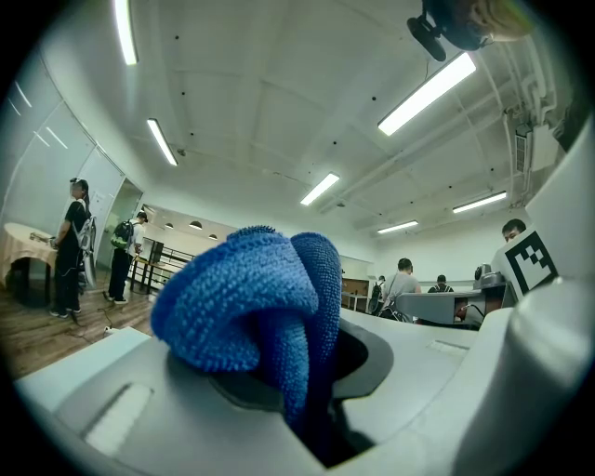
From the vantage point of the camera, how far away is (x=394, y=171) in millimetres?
2302

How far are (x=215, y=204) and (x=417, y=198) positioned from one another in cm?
540.6

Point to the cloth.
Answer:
(251,297)

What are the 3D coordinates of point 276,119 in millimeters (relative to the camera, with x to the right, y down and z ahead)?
(-368, -2075, 2068)

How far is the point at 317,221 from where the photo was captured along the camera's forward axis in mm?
4654

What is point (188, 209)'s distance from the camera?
319.6 cm

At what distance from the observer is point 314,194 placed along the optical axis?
8.660 feet

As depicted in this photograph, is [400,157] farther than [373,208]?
No

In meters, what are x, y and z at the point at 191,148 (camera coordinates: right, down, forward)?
(-2.698, -2.229, 2.721)

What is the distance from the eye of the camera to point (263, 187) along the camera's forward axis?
4102 mm

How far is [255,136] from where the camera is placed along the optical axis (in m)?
2.472

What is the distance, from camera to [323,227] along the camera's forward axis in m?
4.700

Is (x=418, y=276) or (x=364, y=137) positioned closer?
(x=364, y=137)

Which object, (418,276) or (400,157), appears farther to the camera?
(418,276)

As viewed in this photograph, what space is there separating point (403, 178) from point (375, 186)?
669 mm

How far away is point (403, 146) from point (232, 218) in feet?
13.864

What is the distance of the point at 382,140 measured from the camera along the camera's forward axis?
197.3 cm

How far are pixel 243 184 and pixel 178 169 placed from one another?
6.632ft
